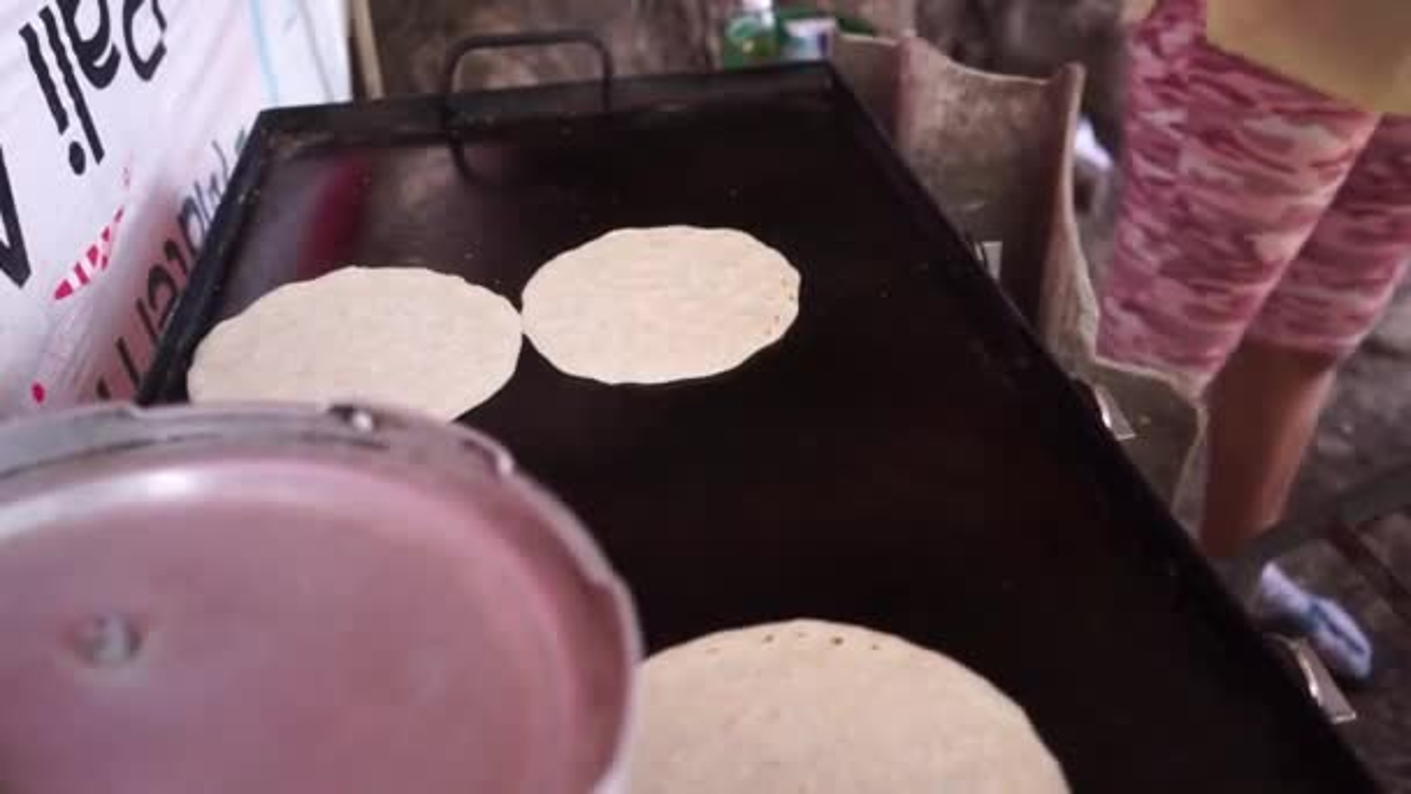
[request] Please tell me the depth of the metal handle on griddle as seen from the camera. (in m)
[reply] 1.53 meters.
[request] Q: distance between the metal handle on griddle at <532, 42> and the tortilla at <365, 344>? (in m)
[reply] 0.32 meters.
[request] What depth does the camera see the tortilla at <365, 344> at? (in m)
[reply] 1.42 meters.
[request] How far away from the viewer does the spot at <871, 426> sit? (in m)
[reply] 1.33 meters.
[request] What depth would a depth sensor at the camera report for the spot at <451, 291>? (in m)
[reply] 1.45 meters.
